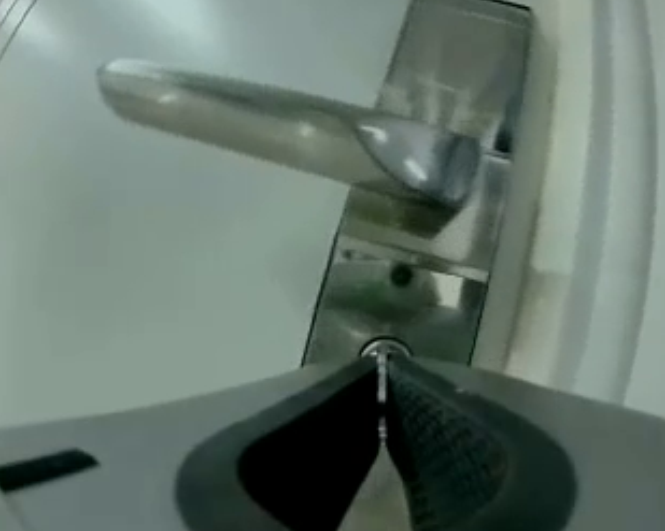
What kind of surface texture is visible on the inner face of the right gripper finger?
A bumpy, grid-like texture
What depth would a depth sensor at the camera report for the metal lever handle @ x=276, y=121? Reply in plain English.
Looks like 8.2 centimetres.
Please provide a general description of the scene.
The photo shows a close view of a pale door fitted with a shiny metal lever handle on a metal plate. At the bottom of the view, the dark fingers of a gripper hold a slender metallic object, which appears to be a key, up to the round lock on the plate. A pale, ridged frame runs along the right side.
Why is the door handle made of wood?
It is not wooden; it appears to be metal.
